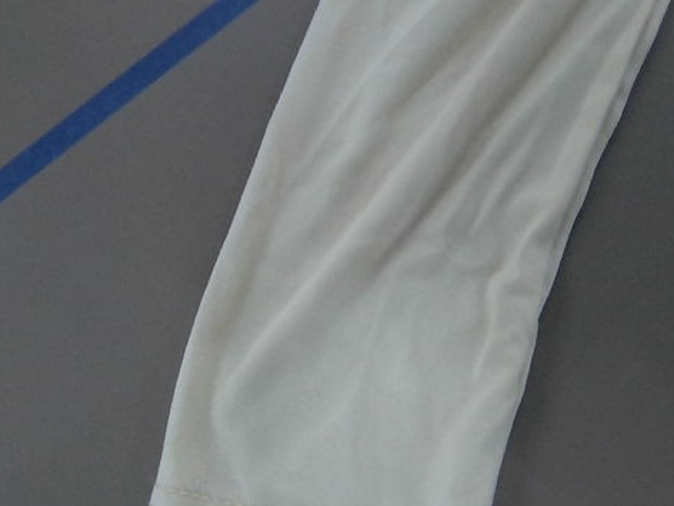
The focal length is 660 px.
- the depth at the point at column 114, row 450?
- 7.9 in
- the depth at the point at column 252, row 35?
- 8.9 in
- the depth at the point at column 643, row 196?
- 8.2 in
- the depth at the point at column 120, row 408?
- 8.0 in
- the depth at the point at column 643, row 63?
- 8.5 in
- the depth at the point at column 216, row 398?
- 7.8 in
